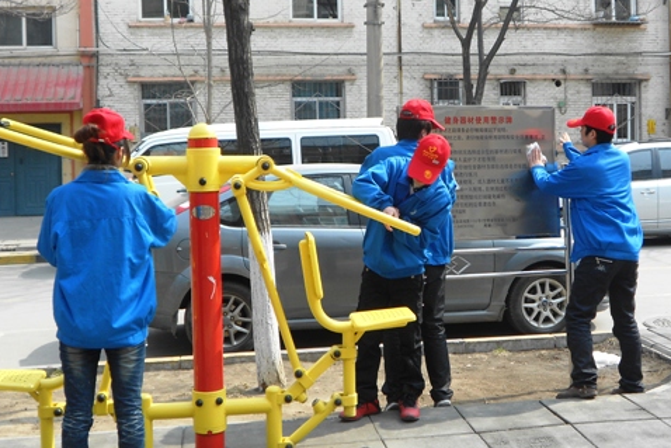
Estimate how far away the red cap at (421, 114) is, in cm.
528.0
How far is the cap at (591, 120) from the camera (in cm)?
539.0
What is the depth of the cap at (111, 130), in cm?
398.0
